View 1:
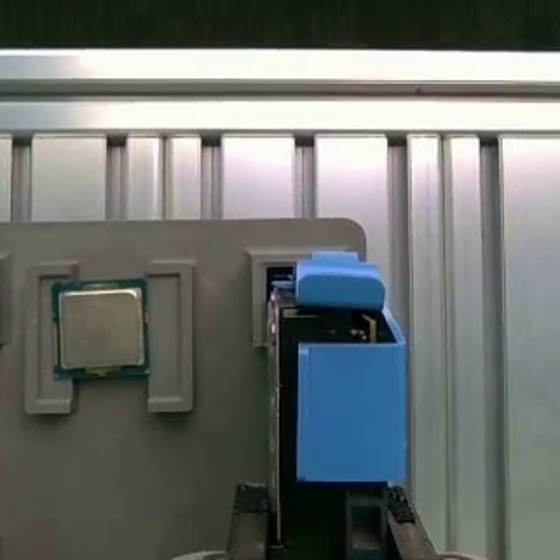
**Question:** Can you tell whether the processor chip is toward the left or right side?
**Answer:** Left.

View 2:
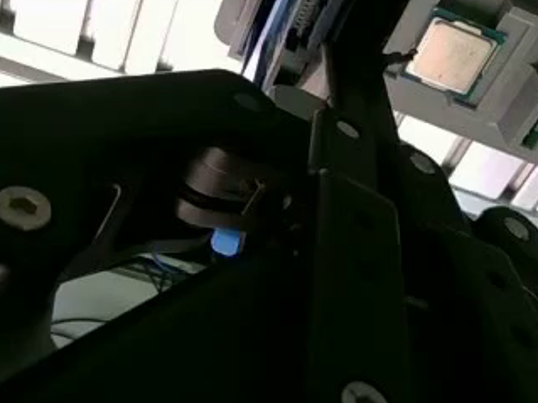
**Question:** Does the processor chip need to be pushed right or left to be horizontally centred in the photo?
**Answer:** Left.

